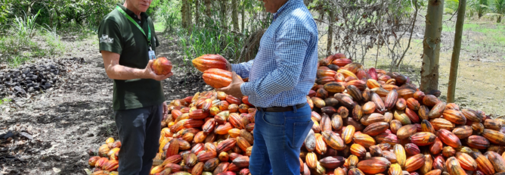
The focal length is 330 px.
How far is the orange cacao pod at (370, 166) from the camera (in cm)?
259.6
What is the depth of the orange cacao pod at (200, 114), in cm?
352.0
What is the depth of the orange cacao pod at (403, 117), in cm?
300.8
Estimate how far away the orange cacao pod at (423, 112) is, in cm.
304.1
